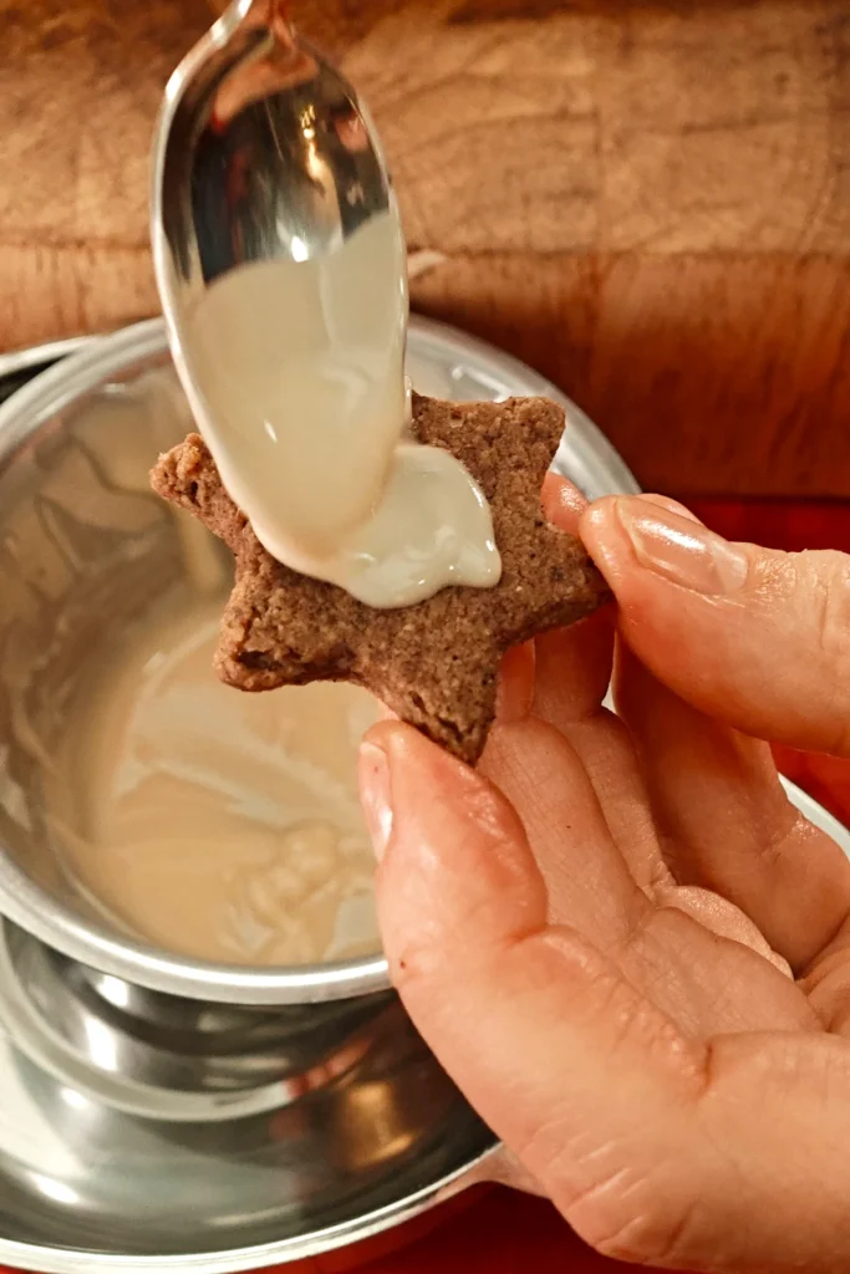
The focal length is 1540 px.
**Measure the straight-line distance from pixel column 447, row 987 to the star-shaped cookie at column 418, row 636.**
Close to 4.4 cm.

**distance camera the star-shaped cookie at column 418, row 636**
The depth is 19.2 cm.

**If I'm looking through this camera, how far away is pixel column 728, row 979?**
19.8 cm, roughly.

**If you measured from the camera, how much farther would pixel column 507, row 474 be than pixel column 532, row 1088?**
by 3.3 cm

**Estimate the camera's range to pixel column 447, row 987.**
Its depth is about 17.2 cm.

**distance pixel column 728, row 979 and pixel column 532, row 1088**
The distance is about 4.1 cm.

